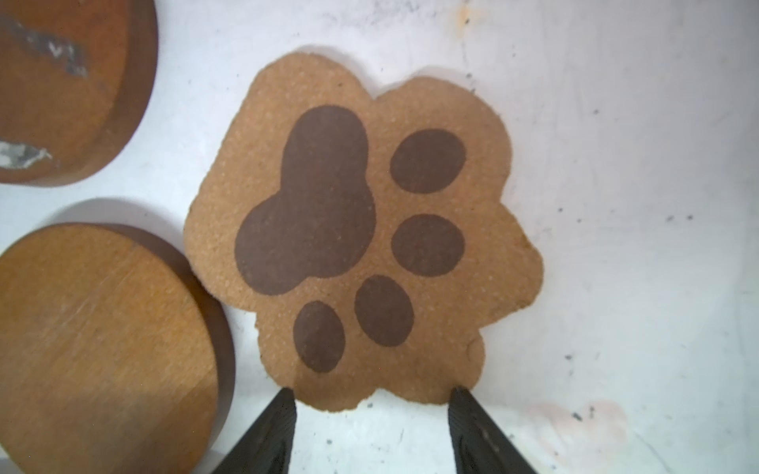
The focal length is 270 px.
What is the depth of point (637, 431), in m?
0.10
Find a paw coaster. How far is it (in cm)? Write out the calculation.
Location: (369, 229)
Opposite edges: (215, 161), (515, 310)
Apparent size = sqrt((515 - 215)**2 + (310 - 161)**2) = 335 px
Real size ~ 11.7 cm
Distance from the camera = focal length * real size / apparent size = 270 * 11.7 / 335 = 9.4 cm
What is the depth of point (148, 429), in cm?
10.4
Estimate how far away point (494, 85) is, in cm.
9.1
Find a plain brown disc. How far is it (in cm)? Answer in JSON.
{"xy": [95, 341], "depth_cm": 10.2}
